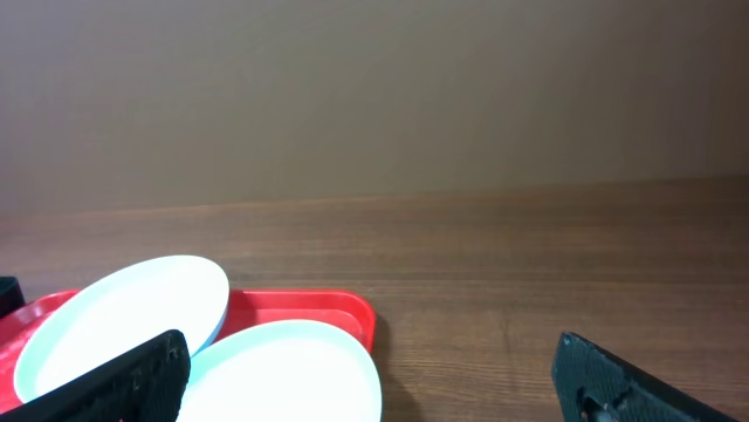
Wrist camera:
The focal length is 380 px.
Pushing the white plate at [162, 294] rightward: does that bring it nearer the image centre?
yes
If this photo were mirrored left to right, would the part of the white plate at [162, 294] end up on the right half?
yes
